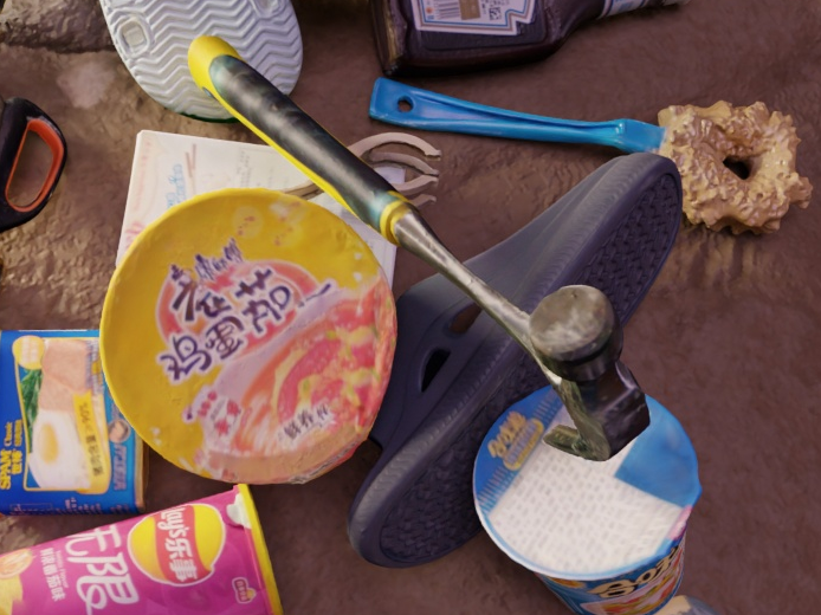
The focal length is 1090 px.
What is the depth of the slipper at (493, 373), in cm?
57.6
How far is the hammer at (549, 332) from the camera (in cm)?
50.7
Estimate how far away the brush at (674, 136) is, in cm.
63.4
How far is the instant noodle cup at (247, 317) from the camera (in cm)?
54.8
